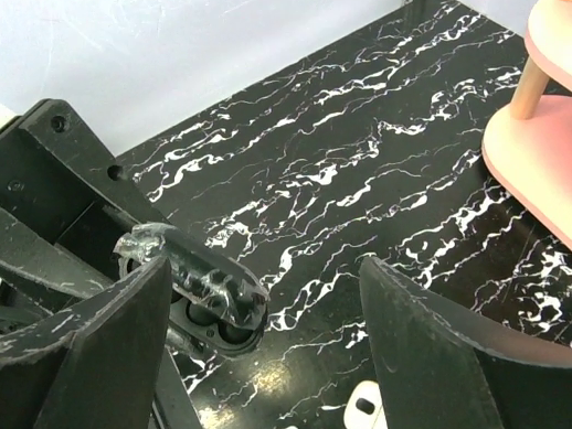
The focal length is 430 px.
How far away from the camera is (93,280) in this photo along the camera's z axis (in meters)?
0.179

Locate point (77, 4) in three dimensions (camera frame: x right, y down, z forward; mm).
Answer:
(-273, -275, 546)

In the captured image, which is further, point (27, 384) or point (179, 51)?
point (179, 51)

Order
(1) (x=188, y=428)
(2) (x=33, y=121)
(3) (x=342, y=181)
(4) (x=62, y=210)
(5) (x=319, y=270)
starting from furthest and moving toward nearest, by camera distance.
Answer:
(3) (x=342, y=181), (5) (x=319, y=270), (1) (x=188, y=428), (4) (x=62, y=210), (2) (x=33, y=121)

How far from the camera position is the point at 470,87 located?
2.173 feet

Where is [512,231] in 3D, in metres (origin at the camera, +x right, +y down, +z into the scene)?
(0.272, 0.020, 0.527)

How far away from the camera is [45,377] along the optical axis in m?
0.066

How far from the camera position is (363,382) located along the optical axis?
44.0 cm

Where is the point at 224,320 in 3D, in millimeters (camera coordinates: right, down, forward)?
(-23, 40, 163)

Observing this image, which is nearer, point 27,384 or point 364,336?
point 27,384

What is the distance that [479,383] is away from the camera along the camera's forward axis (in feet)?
0.213

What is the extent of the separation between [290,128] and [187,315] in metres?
0.529

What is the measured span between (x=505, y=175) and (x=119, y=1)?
55.2cm

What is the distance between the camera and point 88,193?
20.4cm

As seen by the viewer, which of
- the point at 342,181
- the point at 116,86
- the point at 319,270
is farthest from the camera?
the point at 116,86

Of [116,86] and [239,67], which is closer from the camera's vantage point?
[116,86]

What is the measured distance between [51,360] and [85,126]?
0.151 meters

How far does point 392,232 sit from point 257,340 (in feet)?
1.330

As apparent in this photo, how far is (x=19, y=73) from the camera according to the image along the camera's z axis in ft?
1.859

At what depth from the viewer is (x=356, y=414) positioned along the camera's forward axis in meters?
0.422

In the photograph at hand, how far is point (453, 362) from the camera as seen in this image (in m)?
0.074

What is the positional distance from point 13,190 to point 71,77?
19.56 inches

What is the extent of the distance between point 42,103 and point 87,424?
159 mm
